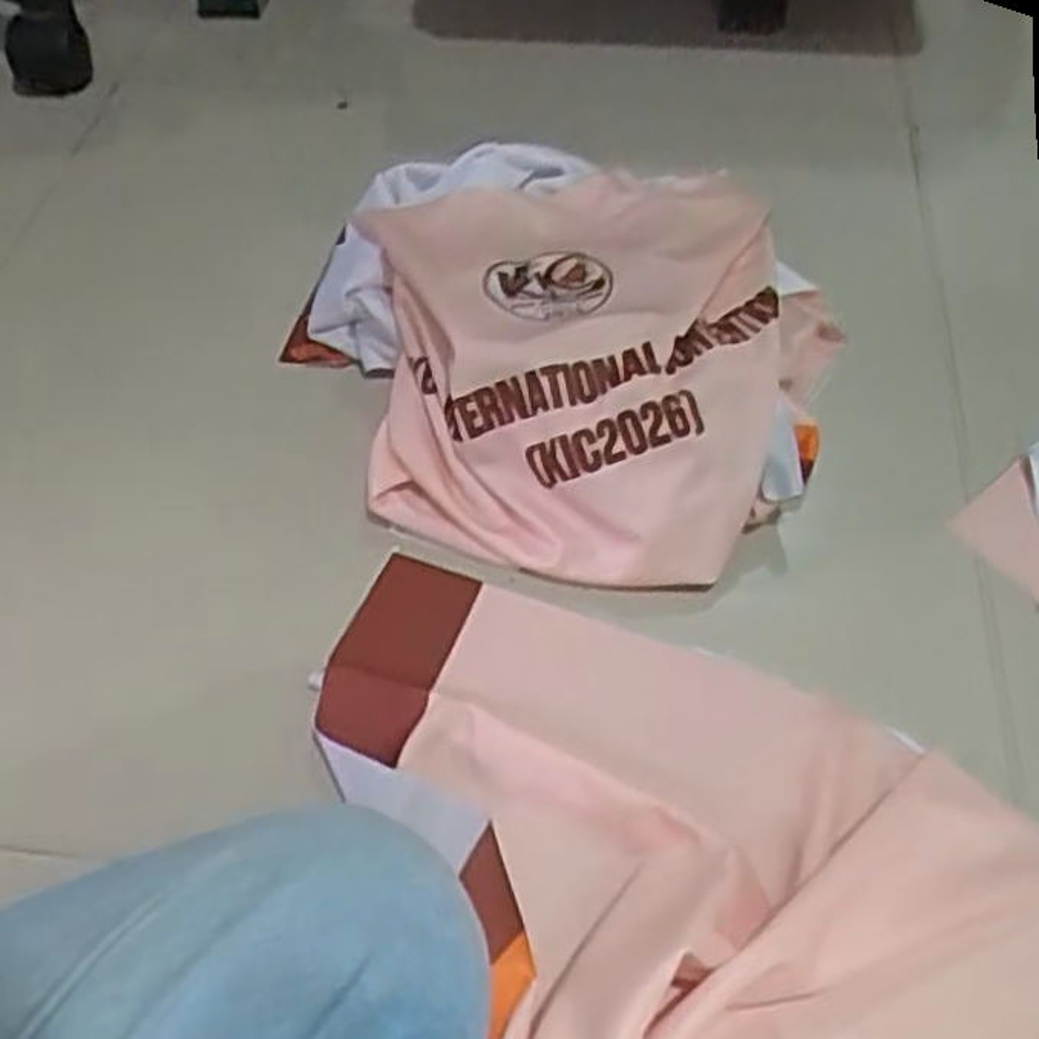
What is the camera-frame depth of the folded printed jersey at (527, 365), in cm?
63.0
